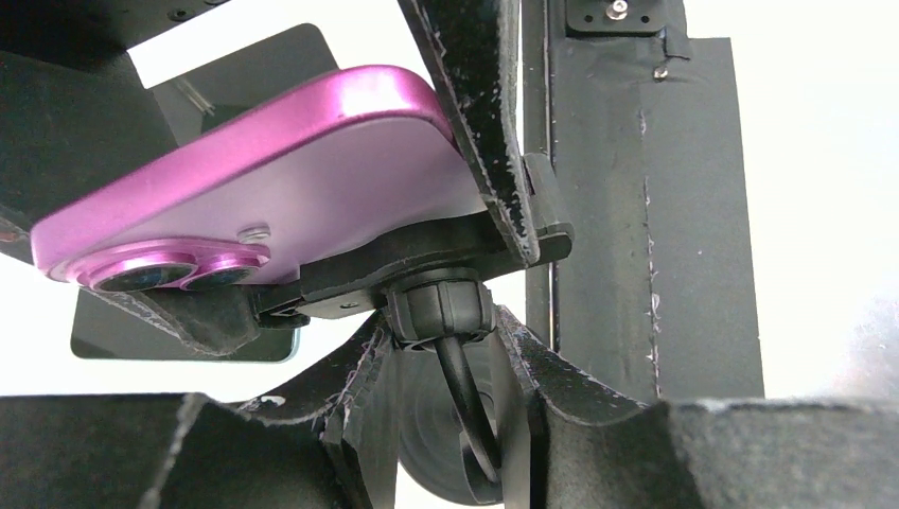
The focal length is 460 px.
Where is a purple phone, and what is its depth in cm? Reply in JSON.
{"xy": [332, 167], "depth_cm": 7.2}
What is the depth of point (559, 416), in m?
0.062
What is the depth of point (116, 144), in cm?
10.5
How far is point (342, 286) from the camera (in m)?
0.110
